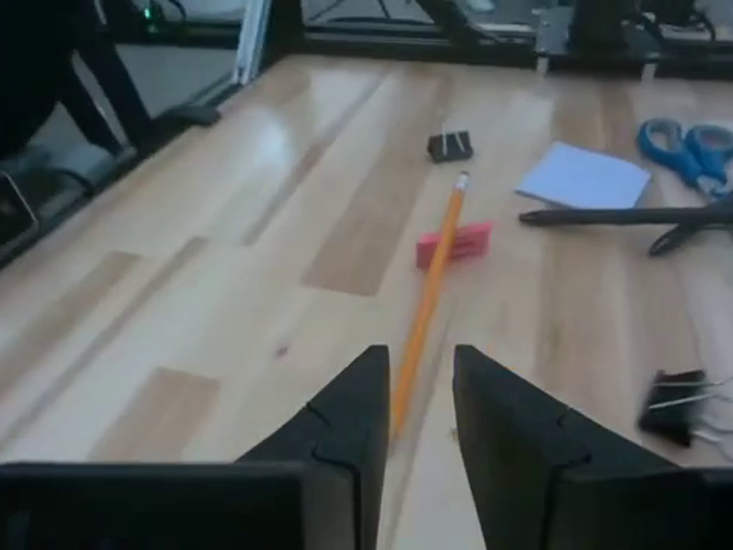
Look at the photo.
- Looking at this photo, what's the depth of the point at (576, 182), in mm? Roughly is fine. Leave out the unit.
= 356
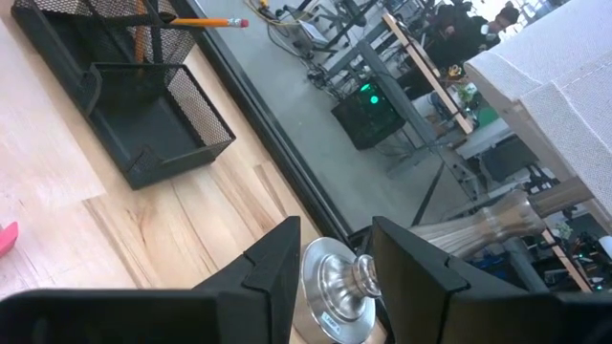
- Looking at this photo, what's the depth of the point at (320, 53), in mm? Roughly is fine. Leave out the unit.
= 3211
